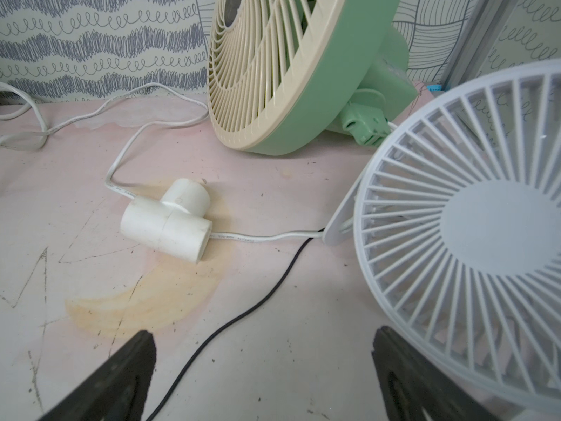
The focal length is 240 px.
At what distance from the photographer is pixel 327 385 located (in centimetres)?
14.5

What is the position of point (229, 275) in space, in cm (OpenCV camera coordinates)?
(-4.1, 4.7, 18.4)

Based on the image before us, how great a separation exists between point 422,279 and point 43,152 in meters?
0.41

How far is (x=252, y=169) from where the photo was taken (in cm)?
25.8

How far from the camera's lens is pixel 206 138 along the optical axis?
29.2 centimetres

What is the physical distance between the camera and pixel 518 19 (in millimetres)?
309

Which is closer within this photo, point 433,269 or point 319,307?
point 433,269

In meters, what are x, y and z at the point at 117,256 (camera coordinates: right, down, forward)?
(-0.140, 0.037, 0.191)

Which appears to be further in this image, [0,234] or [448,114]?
[0,234]

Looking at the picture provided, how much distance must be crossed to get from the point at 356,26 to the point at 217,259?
17.4 cm

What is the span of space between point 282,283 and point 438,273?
100 millimetres

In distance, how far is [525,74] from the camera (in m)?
0.10

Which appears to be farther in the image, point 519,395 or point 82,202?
point 82,202

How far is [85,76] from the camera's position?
353mm

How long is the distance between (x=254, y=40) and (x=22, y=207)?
0.27 metres

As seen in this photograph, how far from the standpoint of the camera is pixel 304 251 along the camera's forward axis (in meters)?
0.20

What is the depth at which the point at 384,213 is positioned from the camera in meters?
0.14
